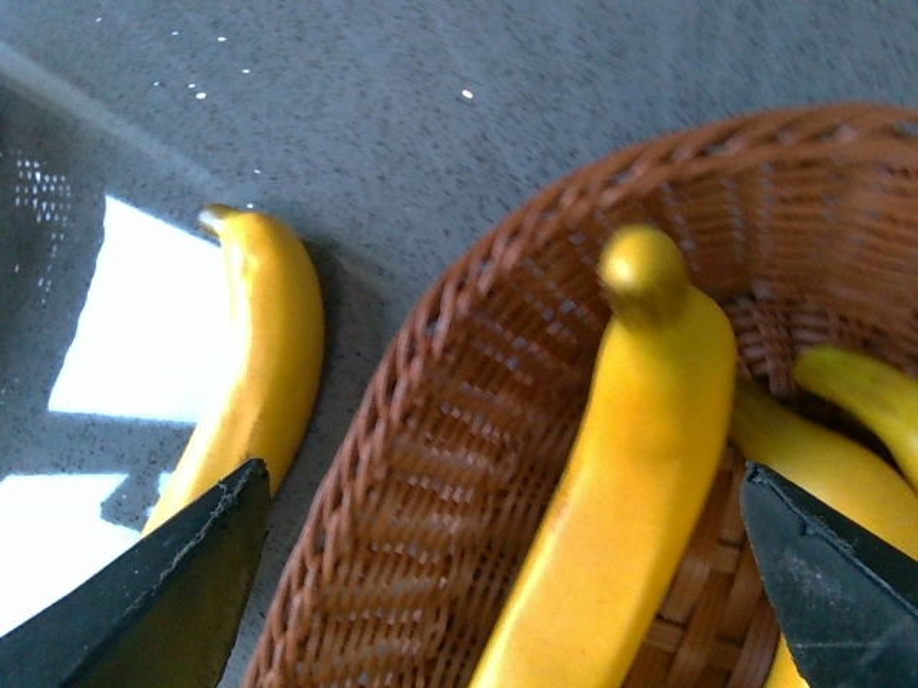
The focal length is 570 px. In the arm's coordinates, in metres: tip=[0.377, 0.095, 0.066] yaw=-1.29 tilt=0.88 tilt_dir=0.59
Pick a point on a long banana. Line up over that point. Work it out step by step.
Long banana: at (865, 386)
Where the gripper would land: (565, 498)
Gap right in the picture ≈ 0.079 m
Gap up in the picture ≈ 0.029 m
Picture right, in the arm's axes = (cos(yaw), sin(yaw)) = (cos(-1.29), sin(-1.29)) = (0.277, -0.961)
Picture up, in the arm's axes = (-sin(yaw), cos(yaw)) = (0.961, 0.277)
Move = gap right × picture right + gap up × picture up = 0.079 × (0.277, -0.961) + 0.029 × (0.961, 0.277) = (0.050, -0.068) m
Target = tip + move = (0.377, 0.095) + (0.050, -0.068) = (0.427, 0.027) m
Distance to move = √(0.050² + (-0.068)²) = 0.084 m
Lined up before the move (within 0.02 m)? 0.084 ≥ 0.02, so no
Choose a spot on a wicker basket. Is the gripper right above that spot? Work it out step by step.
Wicker basket: at (789, 207)
Where the gripper would land: (565, 498)
Gap right in the picture ≈ 0.065 m
Gap up in the picture ≈ 0.076 m
Picture right, in the arm's axes = (cos(yaw), sin(yaw)) = (cos(-1.29), sin(-1.29)) = (0.277, -0.961)
Picture up, in the arm's axes = (-sin(yaw), cos(yaw)) = (0.961, 0.277)
Move = gap right × picture right + gap up × picture up = 0.065 × (0.277, -0.961) + 0.076 × (0.961, 0.277) = (0.091, -0.041) m
Target = tip + move = (0.377, 0.095) + (0.091, -0.041) = (0.468, 0.054) m
Distance to move = √(0.091² + (-0.041)²) = 0.100 m
Lined up (within 0.02 m)? 0.100 ≥ 0.02, so no
